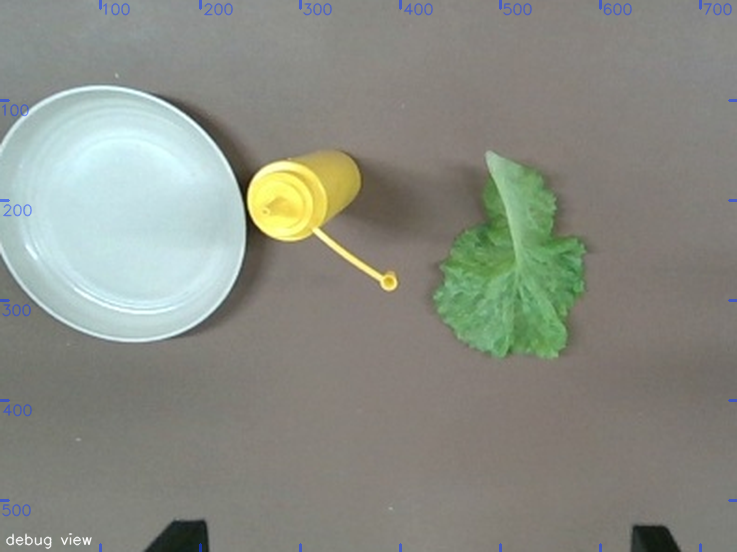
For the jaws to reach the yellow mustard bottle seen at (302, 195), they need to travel 8 centimetres left, 8 centimetres up and 26 centimetres forward.
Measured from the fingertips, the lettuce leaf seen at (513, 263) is 40 centimetres away.
